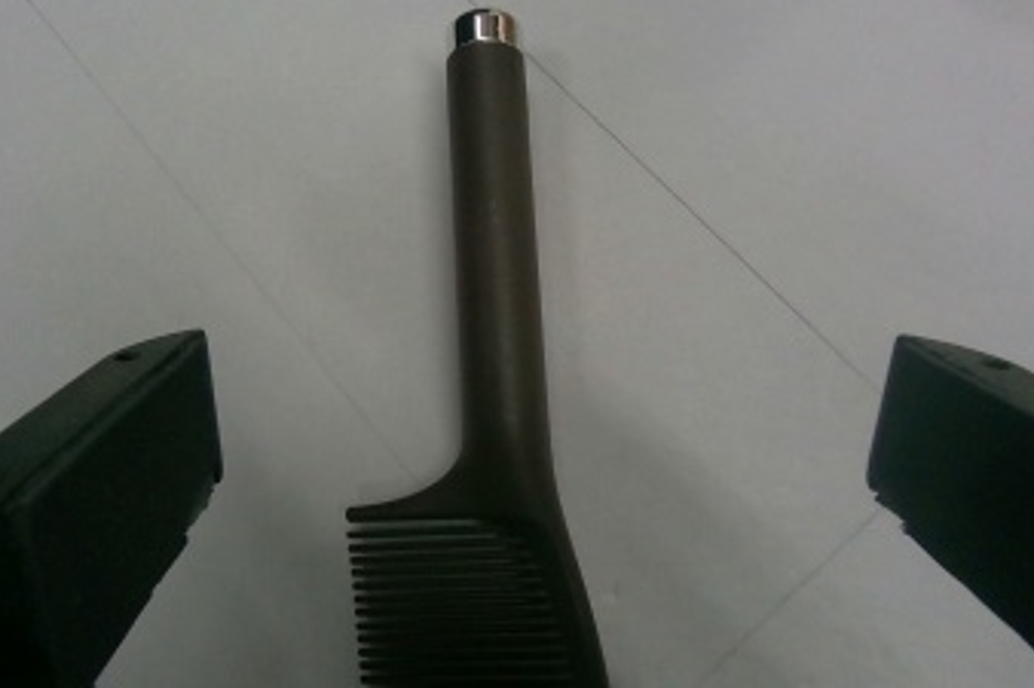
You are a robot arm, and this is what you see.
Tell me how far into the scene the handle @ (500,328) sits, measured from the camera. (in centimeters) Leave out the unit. 14.4
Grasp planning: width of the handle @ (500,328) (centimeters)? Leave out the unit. 1.7
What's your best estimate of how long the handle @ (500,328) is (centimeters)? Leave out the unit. 10.3
